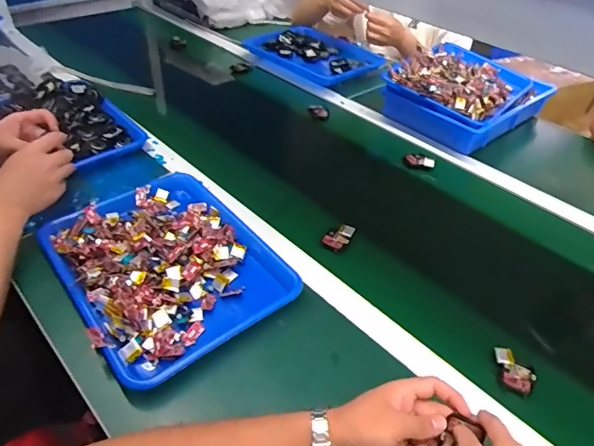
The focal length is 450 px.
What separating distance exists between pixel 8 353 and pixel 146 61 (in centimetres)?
114.4

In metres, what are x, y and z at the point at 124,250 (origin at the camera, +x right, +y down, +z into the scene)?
(-0.237, 0.038, 0.621)

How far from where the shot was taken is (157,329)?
548 millimetres

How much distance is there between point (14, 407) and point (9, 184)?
14.29 inches

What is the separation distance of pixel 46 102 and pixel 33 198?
1.258 ft

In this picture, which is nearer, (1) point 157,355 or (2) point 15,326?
(1) point 157,355

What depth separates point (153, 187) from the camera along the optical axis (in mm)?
725

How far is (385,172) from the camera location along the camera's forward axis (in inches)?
45.13

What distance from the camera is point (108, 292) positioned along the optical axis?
1.863ft

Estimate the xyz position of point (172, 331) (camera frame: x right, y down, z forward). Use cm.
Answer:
(-15.0, 13.1, 54.7)

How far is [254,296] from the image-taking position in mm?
597

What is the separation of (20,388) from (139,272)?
0.336 m

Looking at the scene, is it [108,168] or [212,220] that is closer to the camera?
[212,220]

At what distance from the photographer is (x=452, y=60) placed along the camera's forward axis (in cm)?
103.5

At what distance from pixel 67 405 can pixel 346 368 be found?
1.667 feet

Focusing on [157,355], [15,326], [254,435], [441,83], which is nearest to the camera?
[254,435]

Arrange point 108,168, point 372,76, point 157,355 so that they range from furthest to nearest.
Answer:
point 372,76 → point 108,168 → point 157,355

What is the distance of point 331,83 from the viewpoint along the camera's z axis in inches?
41.68

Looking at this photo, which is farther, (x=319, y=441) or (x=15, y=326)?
(x=15, y=326)

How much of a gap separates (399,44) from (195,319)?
0.911m

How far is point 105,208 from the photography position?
696 millimetres

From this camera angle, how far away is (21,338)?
0.697 m

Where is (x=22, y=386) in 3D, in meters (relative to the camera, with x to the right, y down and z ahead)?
(-0.435, 0.259, 0.719)
